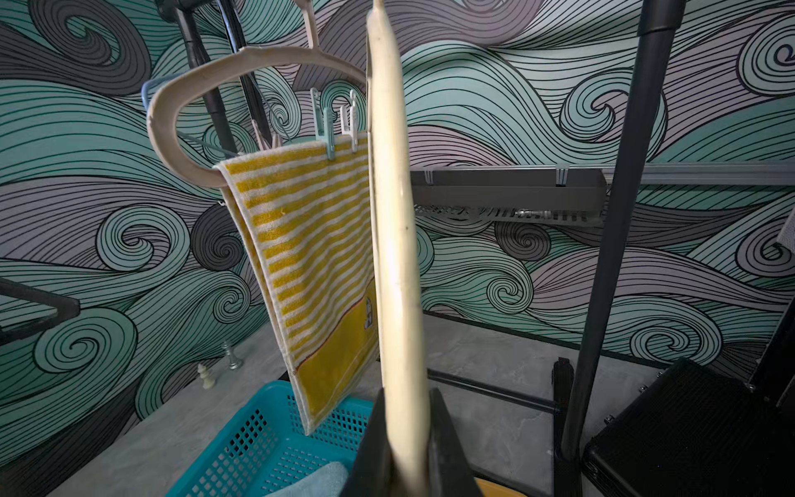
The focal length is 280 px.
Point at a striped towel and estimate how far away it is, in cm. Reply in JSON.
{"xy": [296, 197], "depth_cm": 30.3}
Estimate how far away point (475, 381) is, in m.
0.598
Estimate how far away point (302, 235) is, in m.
0.307
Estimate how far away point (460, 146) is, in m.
0.633
